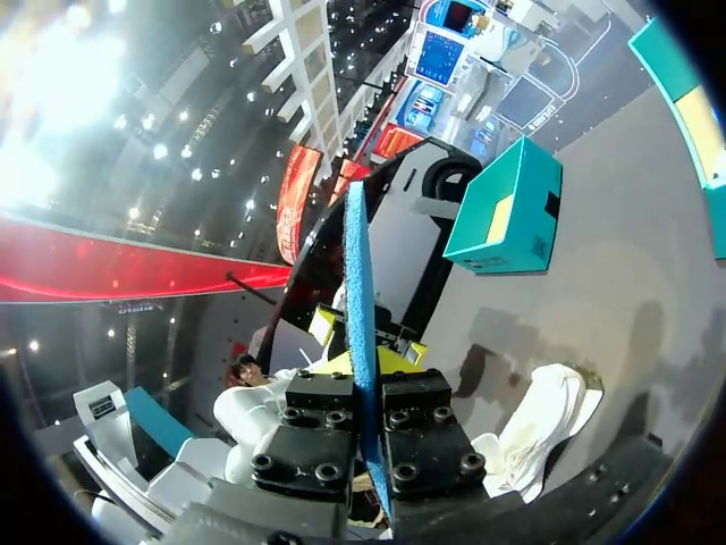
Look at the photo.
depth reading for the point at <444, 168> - 9 feet
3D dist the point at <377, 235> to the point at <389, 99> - 22 feet
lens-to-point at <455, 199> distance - 9 feet
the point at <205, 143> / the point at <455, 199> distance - 17 feet
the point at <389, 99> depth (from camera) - 22 feet
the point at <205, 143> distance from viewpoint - 13 feet
